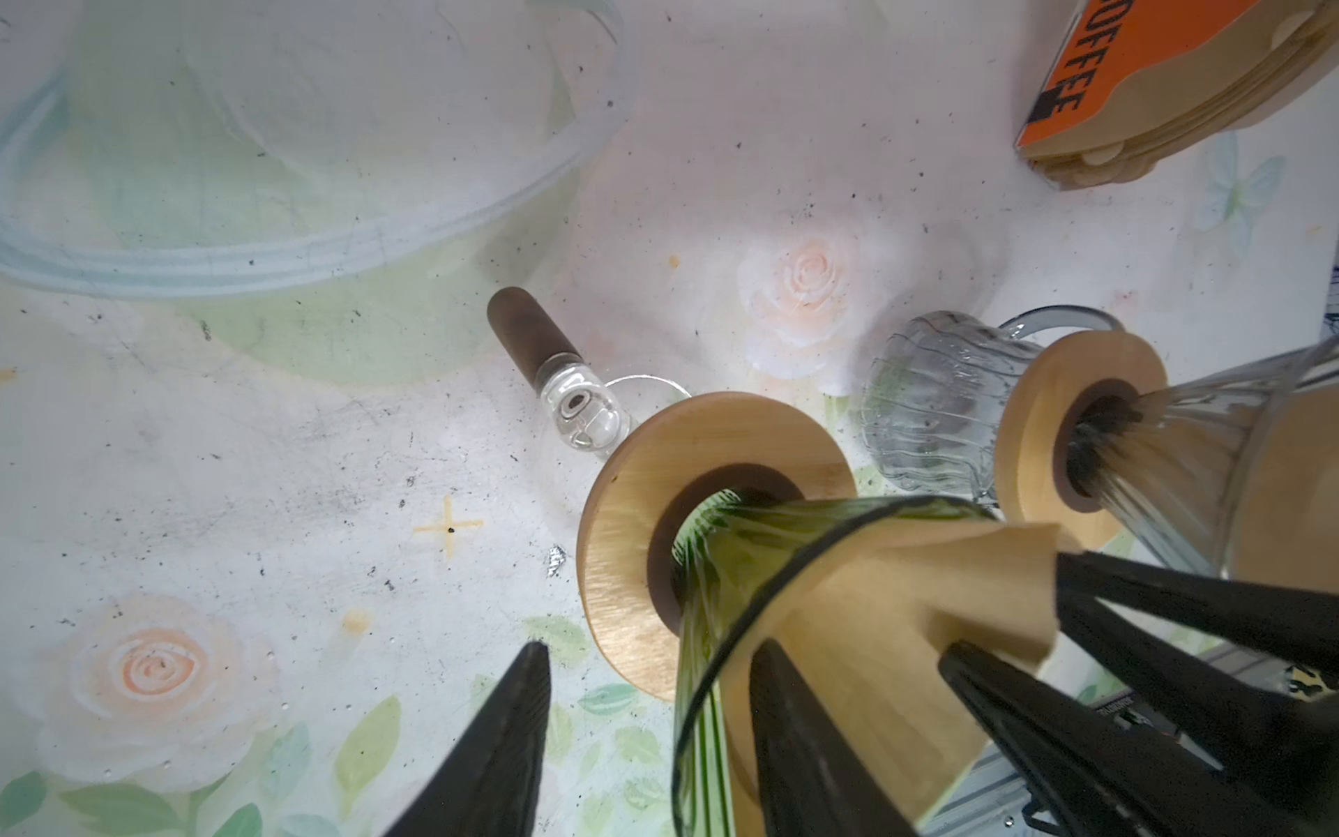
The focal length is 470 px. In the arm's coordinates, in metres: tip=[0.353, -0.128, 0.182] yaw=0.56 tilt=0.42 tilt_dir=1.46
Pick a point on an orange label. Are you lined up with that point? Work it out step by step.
Orange label: pixel (1127, 36)
Going straight down, the gripper lands at: (604, 561)
Offset right in the picture ≈ 0.325 m
Offset up in the picture ≈ 0.221 m
Picture right, in the arm's axes = (cos(yaw), sin(yaw)) = (cos(0.56), sin(0.56)) = (0.847, 0.531)
Picture up, in the arm's axes = (-sin(yaw), cos(yaw)) = (-0.531, 0.847)
Move = offset right · picture right + offset up · picture up = 0.325 · (0.847, 0.531) + 0.221 · (-0.531, 0.847) = (0.158, 0.360) m
Target = tip + move = (0.353, -0.128) + (0.158, 0.360) = (0.511, 0.232) m
Length of the move = √(0.158² + 0.360²) = 0.393 m
Lined up (within 0.02 m)? 0.393 ≥ 0.02, so no
